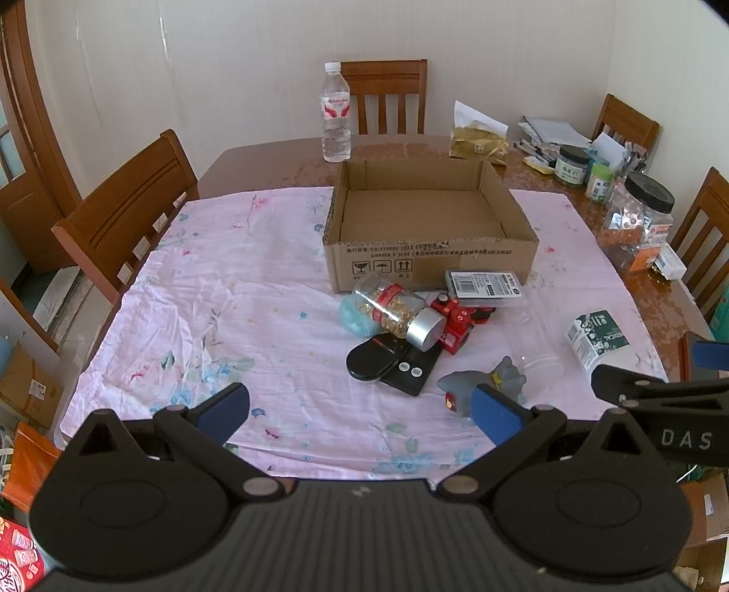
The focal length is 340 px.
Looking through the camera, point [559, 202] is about 553 mm away.
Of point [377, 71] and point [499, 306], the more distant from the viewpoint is point [377, 71].
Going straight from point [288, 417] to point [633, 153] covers 725 mm.
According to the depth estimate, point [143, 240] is 594 mm from the camera.
